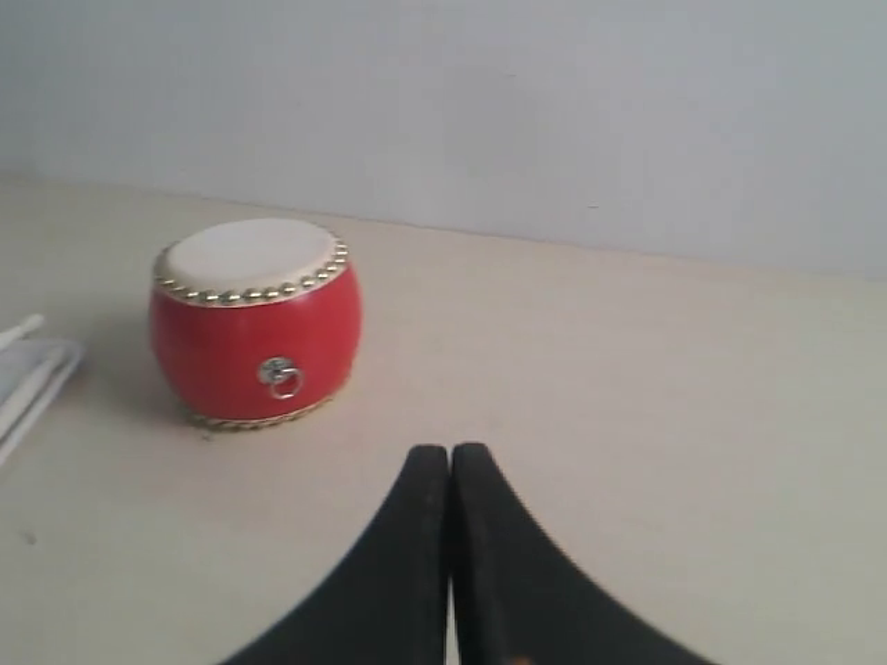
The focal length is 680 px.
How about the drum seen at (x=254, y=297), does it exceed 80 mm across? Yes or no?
Yes
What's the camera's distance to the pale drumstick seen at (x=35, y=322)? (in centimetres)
The depth is 54.6 cm.
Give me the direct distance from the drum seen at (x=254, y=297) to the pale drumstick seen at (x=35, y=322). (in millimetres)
Just about 261 mm.
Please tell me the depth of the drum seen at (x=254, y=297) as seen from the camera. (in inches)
Roughly 15.6 in.
